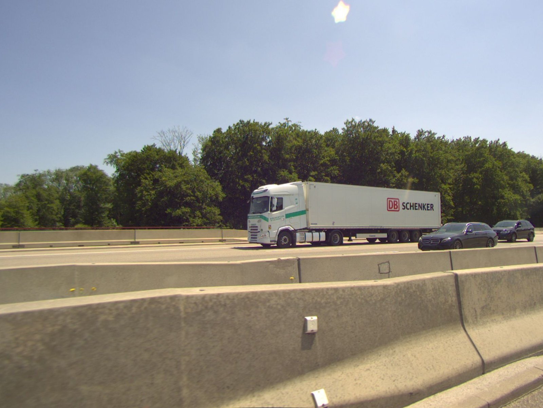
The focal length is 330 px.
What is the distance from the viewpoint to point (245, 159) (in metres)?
59.4

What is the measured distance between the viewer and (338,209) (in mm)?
22311

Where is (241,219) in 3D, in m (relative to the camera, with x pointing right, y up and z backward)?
(-5.24, -2.58, -58.31)

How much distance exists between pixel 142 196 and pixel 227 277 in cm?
4593

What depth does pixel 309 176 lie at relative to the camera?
6251 centimetres

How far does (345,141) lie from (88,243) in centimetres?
6100

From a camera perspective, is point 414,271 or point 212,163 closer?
point 414,271

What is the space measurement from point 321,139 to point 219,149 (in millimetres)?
20521

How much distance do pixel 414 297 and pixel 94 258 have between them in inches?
572

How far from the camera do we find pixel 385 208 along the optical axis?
24.6 m

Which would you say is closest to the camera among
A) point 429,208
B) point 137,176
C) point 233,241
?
point 233,241

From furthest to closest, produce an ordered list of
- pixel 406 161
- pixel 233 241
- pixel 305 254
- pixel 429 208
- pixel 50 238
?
pixel 406 161 → pixel 429 208 → pixel 233 241 → pixel 50 238 → pixel 305 254

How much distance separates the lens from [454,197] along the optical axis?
79.0m

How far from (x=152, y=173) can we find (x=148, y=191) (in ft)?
18.0

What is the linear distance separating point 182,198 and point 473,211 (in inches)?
2678

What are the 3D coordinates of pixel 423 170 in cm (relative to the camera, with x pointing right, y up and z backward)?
(3240, 677, -7096)

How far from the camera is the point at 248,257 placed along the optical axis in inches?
580

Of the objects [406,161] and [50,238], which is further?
[406,161]

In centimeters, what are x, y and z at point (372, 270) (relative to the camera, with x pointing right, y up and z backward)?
(162, -101, -533)

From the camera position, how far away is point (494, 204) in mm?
76792

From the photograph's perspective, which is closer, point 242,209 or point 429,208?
point 429,208

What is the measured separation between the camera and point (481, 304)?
3364 mm

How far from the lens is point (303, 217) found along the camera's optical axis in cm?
2089
